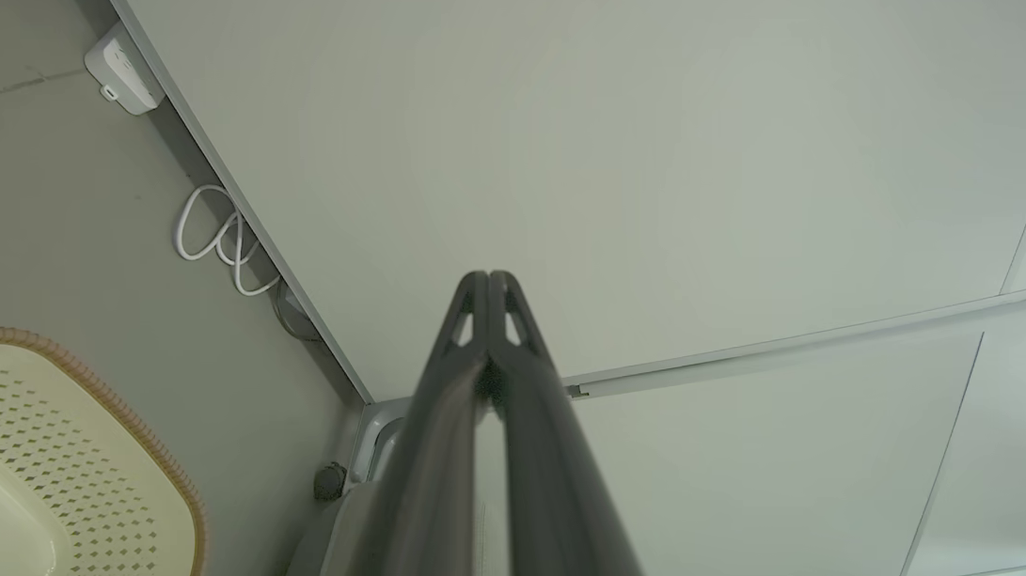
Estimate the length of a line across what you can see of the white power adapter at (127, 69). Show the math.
True span ≈ 6.2 cm
Opposite edges: (102, 85), (144, 59)
Span in the image = √((144 - 102)² + (85 - 59)²) = 49 px
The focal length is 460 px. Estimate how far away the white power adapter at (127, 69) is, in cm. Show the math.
Distance = focal length · true span / span in the image = 460 · 6.2 / 49 = 58.2 cm
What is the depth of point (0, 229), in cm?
43.7
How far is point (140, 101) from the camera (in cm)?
61.3
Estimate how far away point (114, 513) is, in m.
0.411
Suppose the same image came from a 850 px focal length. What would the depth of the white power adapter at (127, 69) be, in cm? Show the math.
Distance = focal length · true span / span in the image = 850 · 6.2 / 49 = 107.6 cm
